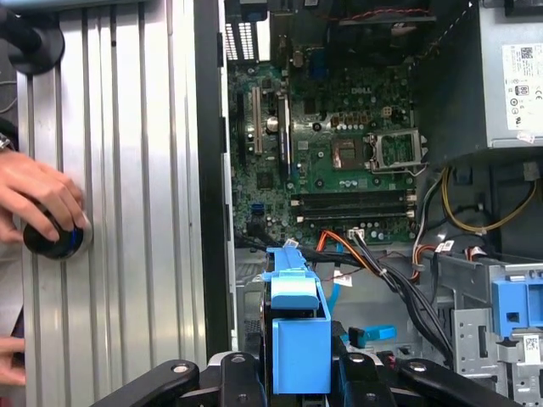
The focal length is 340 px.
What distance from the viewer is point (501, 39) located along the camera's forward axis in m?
0.303

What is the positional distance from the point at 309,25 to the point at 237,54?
107 mm

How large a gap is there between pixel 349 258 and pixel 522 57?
0.255 m

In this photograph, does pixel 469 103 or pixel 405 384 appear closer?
pixel 405 384

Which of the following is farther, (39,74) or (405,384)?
(39,74)

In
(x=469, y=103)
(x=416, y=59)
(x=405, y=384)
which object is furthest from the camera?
(x=416, y=59)

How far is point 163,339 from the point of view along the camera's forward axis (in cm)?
45.6

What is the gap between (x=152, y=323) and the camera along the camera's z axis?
45.9cm

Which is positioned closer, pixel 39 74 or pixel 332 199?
pixel 332 199

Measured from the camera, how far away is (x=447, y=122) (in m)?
0.369

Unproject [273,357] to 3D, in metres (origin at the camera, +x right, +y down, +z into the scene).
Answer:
(0.002, 0.054, 0.120)

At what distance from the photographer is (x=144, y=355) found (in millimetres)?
455

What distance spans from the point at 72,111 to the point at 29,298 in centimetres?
26.7

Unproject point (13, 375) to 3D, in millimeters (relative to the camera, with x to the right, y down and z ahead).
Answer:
(-505, 332, 658)

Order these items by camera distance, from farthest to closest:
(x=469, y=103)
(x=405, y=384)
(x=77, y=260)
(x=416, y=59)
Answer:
(x=77, y=260) > (x=416, y=59) > (x=469, y=103) > (x=405, y=384)

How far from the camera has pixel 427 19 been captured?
0.304 meters

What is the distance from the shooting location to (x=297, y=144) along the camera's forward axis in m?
0.444

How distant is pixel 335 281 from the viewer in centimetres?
39.0

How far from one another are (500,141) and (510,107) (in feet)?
0.106

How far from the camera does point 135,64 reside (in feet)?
1.536

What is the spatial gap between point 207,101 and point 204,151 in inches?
1.70

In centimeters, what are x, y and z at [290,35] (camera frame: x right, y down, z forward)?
(2.4, -19.5, 37.8)

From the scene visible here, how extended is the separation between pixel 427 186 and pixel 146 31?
1.448 feet
